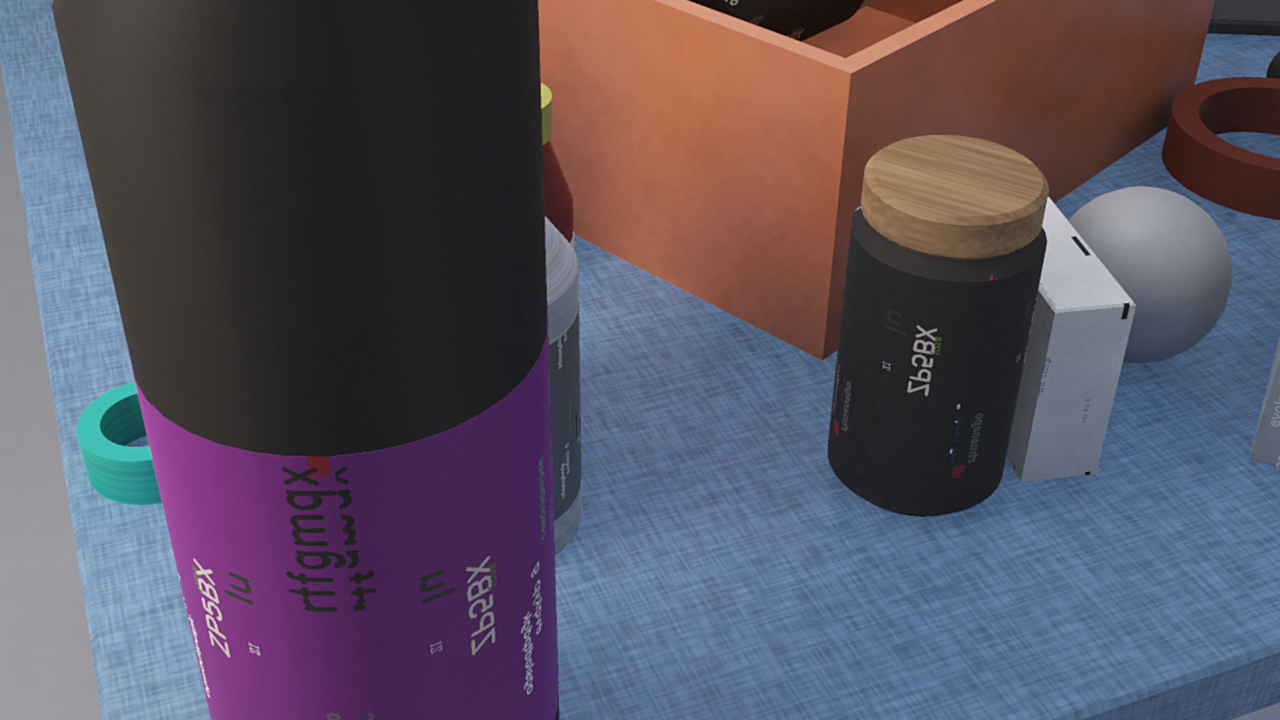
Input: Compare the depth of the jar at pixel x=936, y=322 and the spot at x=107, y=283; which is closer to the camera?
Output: The jar at pixel x=936, y=322.
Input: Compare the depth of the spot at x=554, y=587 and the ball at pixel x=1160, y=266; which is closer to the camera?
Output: The spot at x=554, y=587.
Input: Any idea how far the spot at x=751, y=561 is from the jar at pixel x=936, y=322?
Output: About 0.100 metres.
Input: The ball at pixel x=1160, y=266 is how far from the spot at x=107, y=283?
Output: About 0.414 metres.
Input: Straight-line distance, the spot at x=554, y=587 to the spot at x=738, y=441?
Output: About 0.189 metres.
